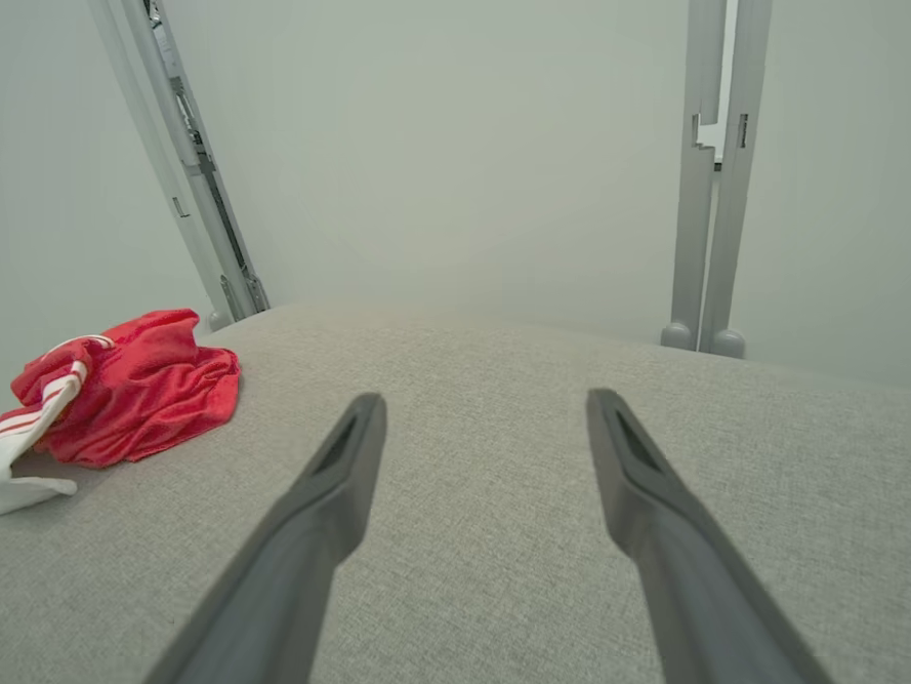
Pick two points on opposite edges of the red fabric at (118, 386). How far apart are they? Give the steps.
Physical size ≈ 8.8 cm
Edge pixels: (103, 342), (143, 456)
Size in the image = √((143 - 103)² + (456 - 342)²) = 121 px
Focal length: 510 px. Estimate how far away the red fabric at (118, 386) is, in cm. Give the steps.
Distance = focal length · physical size / size in the image = 510 · 8.8 / 121 = 37.1 cm
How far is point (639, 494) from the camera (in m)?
0.082
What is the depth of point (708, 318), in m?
0.680
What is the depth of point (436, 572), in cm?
24.0
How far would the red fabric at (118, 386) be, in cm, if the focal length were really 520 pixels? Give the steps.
Distance = focal length · physical size / size in the image = 520 · 8.8 / 121 = 37.8 cm
